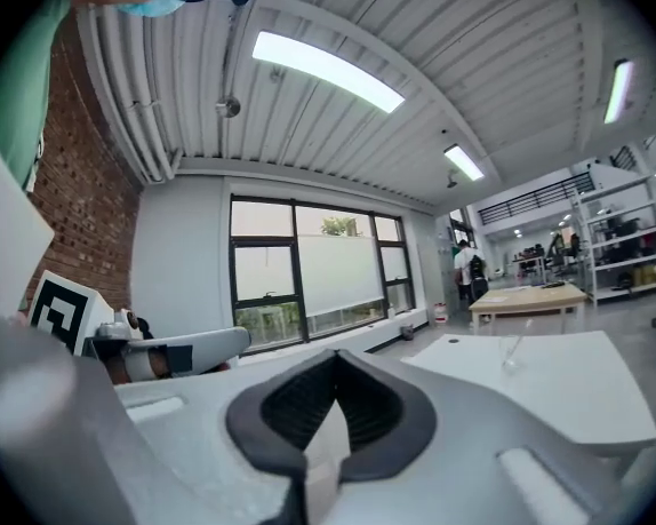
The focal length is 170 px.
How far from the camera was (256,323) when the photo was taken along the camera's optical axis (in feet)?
6.940

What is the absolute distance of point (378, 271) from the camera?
10.673ft

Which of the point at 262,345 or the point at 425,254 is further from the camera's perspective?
the point at 425,254

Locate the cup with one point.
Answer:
(508, 360)

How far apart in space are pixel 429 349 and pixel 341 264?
2.244 metres

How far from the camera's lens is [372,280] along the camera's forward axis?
314.1 centimetres

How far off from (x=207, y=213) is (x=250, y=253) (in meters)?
0.748

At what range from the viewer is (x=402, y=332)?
2755 mm

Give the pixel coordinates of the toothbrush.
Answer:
[520,339]

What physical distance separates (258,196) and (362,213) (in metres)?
1.982

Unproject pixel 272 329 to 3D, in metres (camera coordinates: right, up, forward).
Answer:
(-0.757, -0.910, 2.199)

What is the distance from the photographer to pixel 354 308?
288.3 cm

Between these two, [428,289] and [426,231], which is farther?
[426,231]

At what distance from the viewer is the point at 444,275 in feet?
9.973

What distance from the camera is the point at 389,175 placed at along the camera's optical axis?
270.2 centimetres

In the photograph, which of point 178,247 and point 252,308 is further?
point 252,308

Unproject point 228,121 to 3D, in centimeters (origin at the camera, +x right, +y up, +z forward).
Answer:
(-104.8, 144.4, 136.0)

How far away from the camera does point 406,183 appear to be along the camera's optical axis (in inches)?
117.51

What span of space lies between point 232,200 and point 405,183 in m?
3.009
